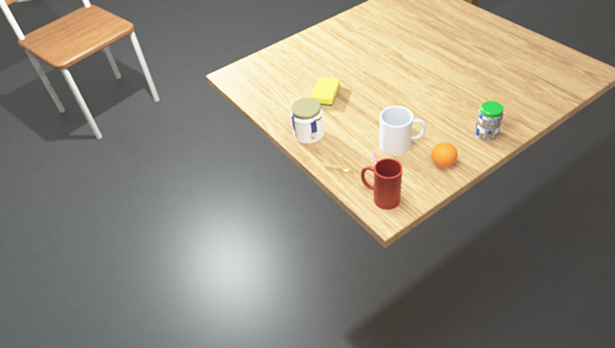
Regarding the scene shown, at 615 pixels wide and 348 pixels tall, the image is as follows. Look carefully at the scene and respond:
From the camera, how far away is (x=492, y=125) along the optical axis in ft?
4.238

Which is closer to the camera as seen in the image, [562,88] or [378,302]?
[562,88]

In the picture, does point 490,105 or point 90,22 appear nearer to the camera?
point 490,105

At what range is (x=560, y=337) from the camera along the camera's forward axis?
1678 millimetres

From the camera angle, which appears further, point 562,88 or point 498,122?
point 562,88

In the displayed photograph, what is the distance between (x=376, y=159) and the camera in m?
1.314

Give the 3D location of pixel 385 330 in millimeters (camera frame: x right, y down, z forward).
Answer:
(273, 547, 1750)

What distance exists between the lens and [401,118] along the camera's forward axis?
4.382 feet

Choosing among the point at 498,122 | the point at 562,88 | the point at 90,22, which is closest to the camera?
the point at 498,122

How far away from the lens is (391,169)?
1190 millimetres

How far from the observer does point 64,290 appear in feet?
6.498

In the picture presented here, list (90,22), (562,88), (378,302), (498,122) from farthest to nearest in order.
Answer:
(90,22), (378,302), (562,88), (498,122)

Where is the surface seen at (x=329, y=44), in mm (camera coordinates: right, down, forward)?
(77, -449, 1732)

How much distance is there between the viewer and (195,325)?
5.987 feet

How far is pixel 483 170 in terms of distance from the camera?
1268mm

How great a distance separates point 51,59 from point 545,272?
2.300 m

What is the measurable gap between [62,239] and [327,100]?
1403 mm

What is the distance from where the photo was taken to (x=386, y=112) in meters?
1.318

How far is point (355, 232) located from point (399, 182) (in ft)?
3.037

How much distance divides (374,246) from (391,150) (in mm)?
764

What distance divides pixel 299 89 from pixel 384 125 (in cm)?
39.5

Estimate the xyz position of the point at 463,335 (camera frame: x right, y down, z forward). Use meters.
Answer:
(0.533, 0.553, 1.713)

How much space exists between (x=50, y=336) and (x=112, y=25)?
148.6 cm
